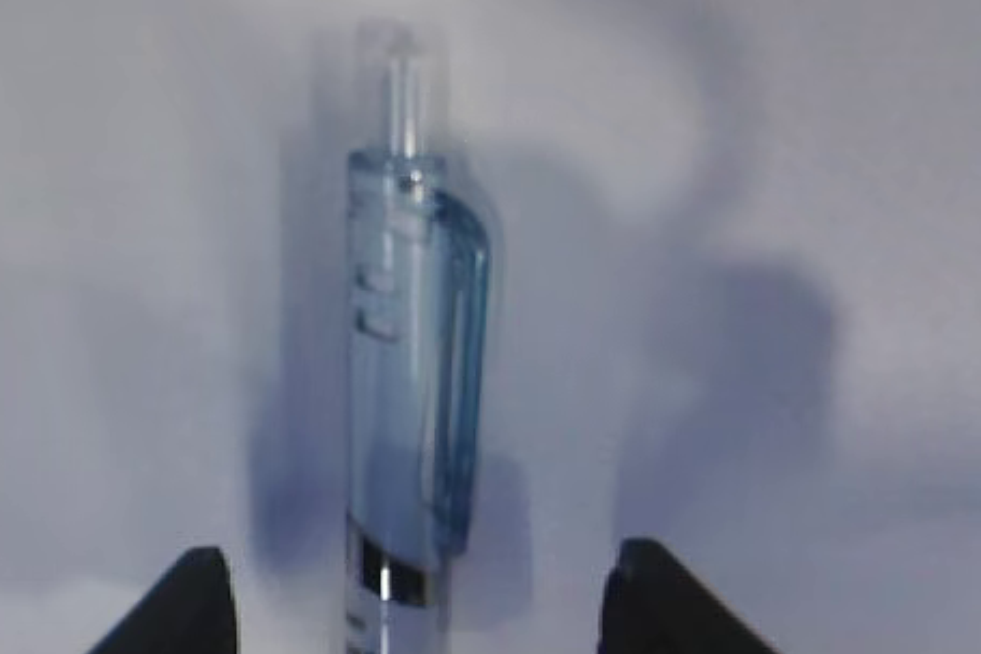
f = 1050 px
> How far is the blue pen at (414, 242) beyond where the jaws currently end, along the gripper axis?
Something like 1.0 centimetres.
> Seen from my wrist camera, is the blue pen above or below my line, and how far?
3.6 centimetres up in the wrist view.
